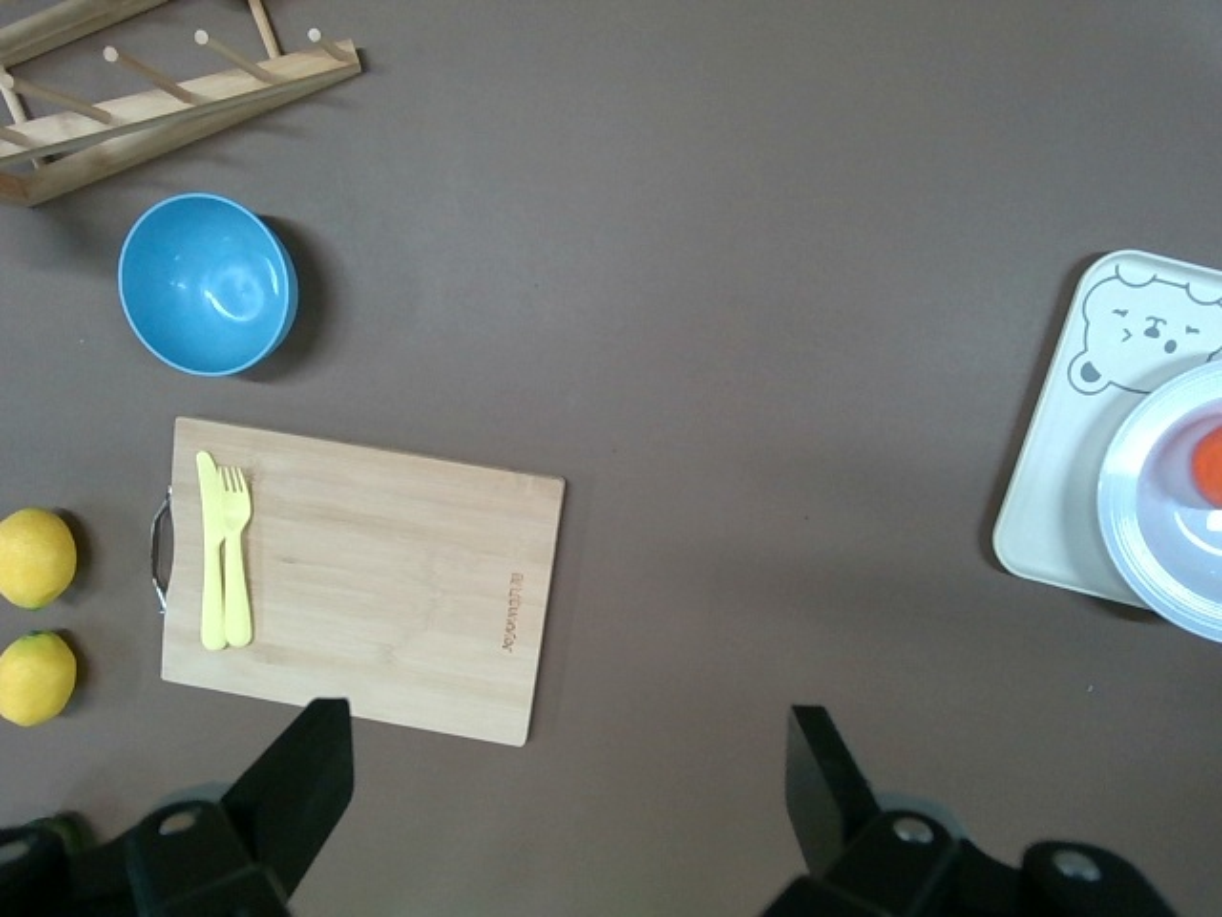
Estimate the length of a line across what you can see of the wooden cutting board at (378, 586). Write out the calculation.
Physical size ≈ 32.4 cm
Opposite edges: (173, 553), (544, 613)
Apparent size = √((544 - 173)² + (613 - 553)²) = 376 px
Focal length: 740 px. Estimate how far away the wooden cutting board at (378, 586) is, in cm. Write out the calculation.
Distance from the camera = focal length · physical size / apparent size = 740 · 32.4 / 376 = 63.8 cm
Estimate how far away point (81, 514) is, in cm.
63.9
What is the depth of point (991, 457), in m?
0.593
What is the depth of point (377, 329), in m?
0.602
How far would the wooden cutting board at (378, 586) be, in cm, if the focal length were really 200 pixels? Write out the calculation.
Distance from the camera = focal length · physical size / apparent size = 200 · 32.4 / 376 = 17.2 cm
